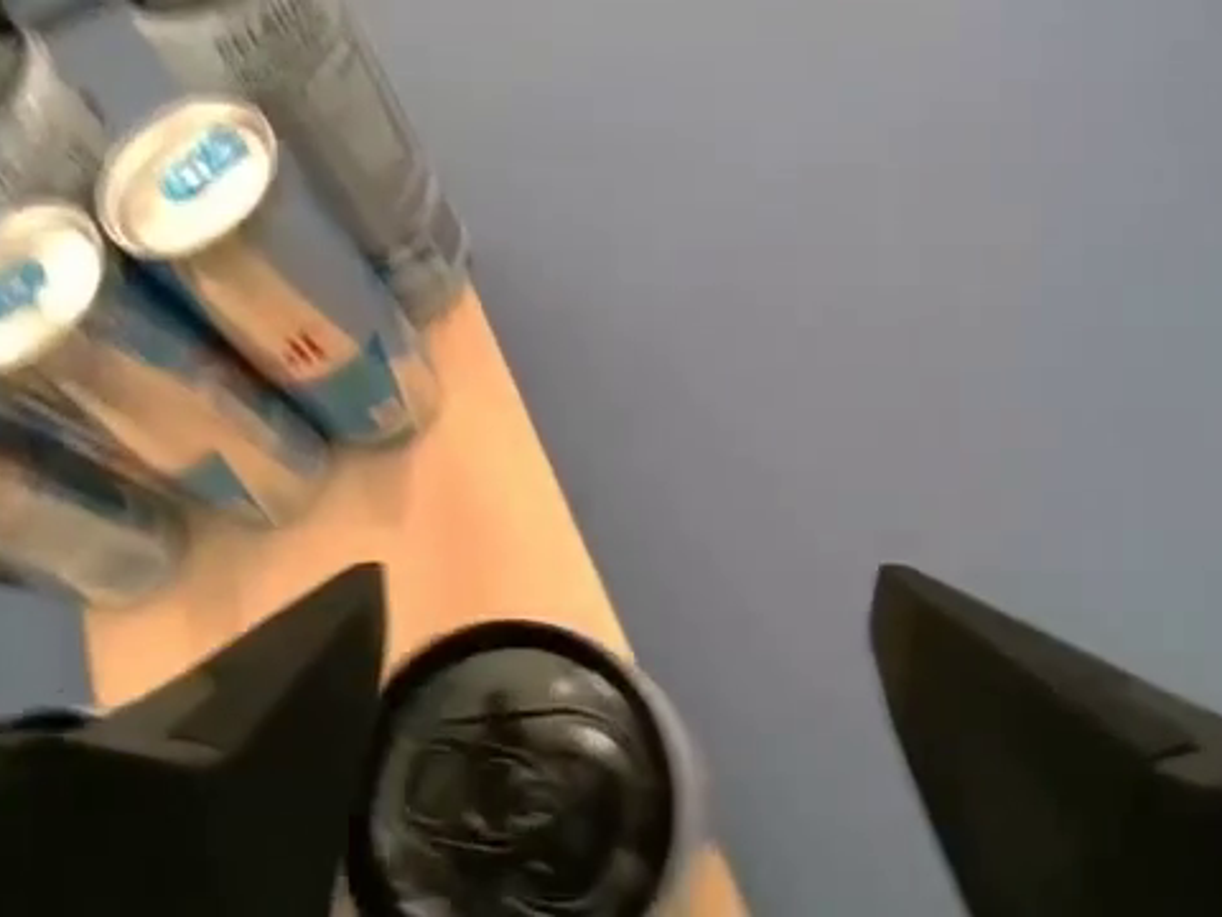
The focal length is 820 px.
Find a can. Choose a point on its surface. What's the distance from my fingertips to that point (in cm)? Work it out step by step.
Where the fingertips would meet: at (642, 598), depth ≈ 10.9 cm
Can: at (199, 205), depth ≈ 21.3 cm
Forward = object depth - fingertip depth = 21.3 - 10.9 = 10.4 cm
Right of the fingertips ≈ -10.5 cm
Down from the fingertips ≈ -8.4 cm
Total distance = √(forward² + right² + down²) = √(10.4² + (-10.5)² + (-8.4)²) = 17.0 cm
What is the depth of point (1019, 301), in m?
0.344
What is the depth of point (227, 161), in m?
0.217
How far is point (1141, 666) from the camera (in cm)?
28.4
